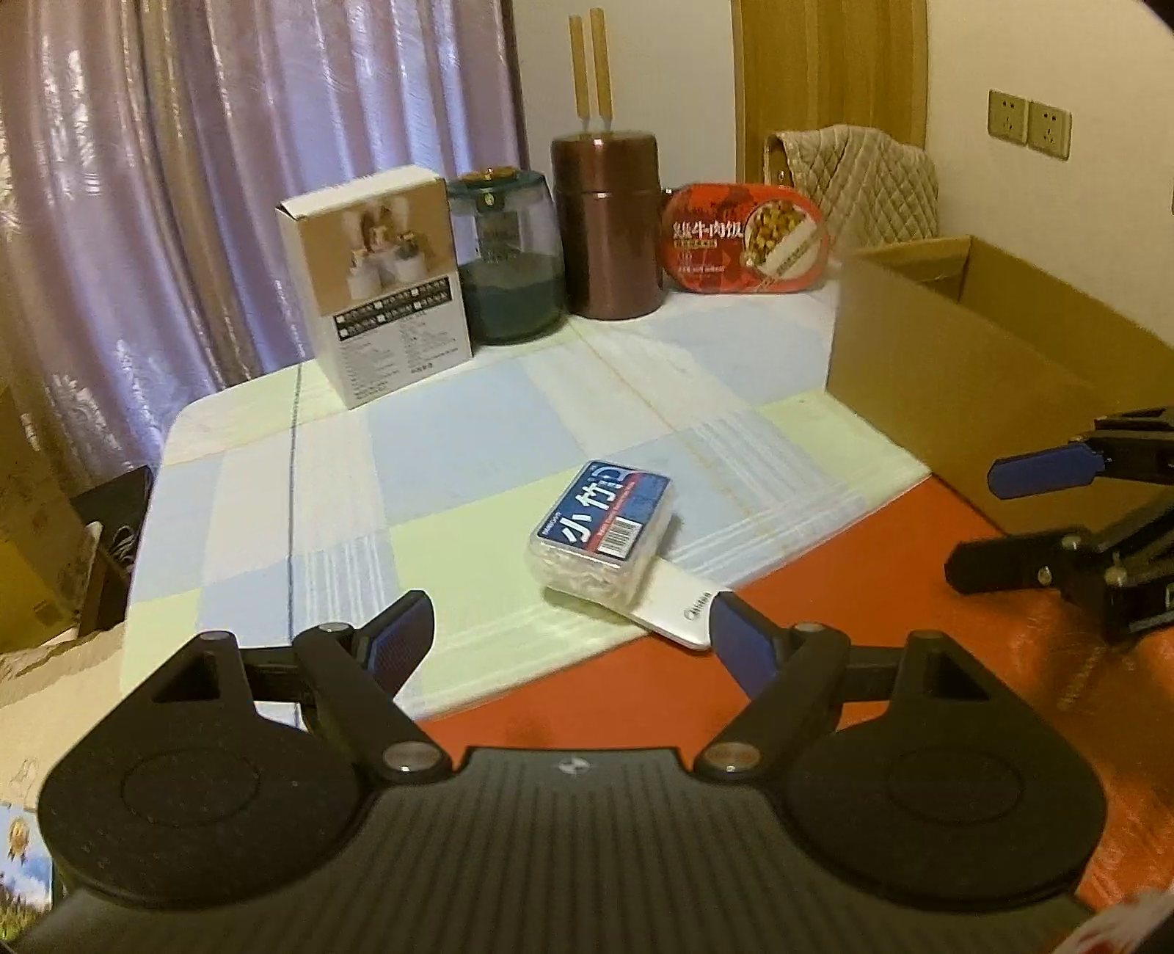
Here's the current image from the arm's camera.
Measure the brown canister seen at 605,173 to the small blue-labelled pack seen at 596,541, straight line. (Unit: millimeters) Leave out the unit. 380
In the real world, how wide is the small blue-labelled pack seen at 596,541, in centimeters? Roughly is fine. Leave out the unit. 6
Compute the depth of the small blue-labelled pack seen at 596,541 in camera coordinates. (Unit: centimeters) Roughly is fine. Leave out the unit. 26
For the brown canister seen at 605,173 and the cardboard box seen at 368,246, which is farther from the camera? brown canister
